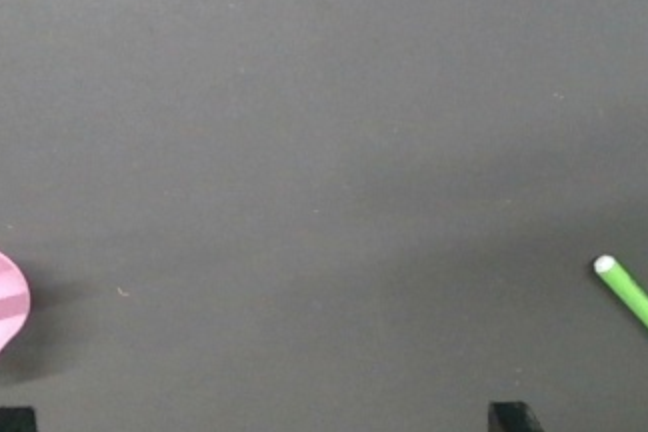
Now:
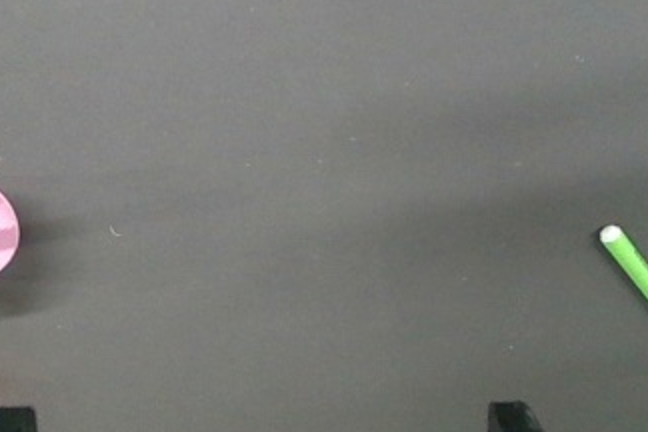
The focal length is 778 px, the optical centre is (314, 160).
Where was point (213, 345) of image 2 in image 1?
[223, 398]
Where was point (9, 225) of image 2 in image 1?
[19, 291]
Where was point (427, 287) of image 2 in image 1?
[429, 327]
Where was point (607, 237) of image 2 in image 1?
[601, 267]
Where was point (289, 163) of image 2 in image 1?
[287, 214]
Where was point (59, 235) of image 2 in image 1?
[68, 298]
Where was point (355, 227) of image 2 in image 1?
[355, 272]
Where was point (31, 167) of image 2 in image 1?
[39, 233]
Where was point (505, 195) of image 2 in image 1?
[498, 232]
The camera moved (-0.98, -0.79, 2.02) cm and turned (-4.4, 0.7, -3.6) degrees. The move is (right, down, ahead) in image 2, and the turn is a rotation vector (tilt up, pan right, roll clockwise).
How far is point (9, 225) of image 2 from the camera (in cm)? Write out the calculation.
Same point in image 1: (19, 291)
Lens distortion: small
Without the rotation = (19, 291) rotated by (4.4, -0.7, 3.6) degrees = (5, 212)
Disparity in y = 212 - 225 = -13 px
Pixels from centre = 212 - 160 = 52 px
Depth = (focal length * move down - pixels from centre * move ahead) / disparity = (778 * (-0.79) - 52 * 2.02) / (-13) = (-614.62 - 105.04) / (-13) = -719.66 / (-13) = 55.4 cm
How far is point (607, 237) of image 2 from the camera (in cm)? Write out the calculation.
Same point in image 1: (601, 267)
Lens distortion: small
Without the rotation = (601, 267) rotated by (4.4, -0.7, 3.6) degrees = (583, 224)
Disparity in x = 583 - 607 = -24 px
Pixels from centre = 583 - 314 = 269 px
Depth = (focal length * move right - pixels from centre * move ahead) / disparity = (778 * (-0.98) - 269 * 2.02) / (-24) = (-762.44 - 543.38) / (-24) = -1305.82 / (-24) = 54.4 cm
